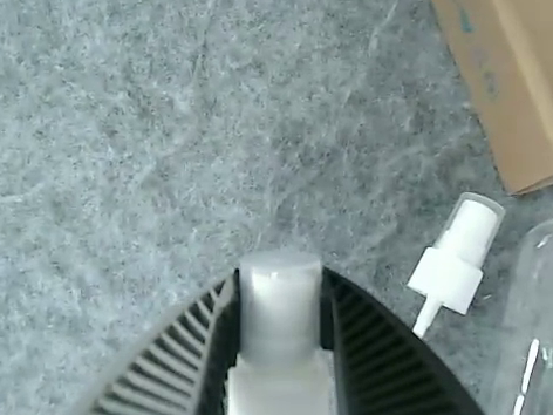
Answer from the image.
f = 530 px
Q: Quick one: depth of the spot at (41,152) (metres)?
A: 0.226 metres.
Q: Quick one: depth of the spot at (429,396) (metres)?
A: 0.088 metres.
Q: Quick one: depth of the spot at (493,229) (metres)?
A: 0.188 metres.
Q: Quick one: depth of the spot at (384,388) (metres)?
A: 0.092 metres.
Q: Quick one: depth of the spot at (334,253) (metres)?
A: 0.201 metres.
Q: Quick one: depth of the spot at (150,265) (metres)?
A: 0.212 metres.
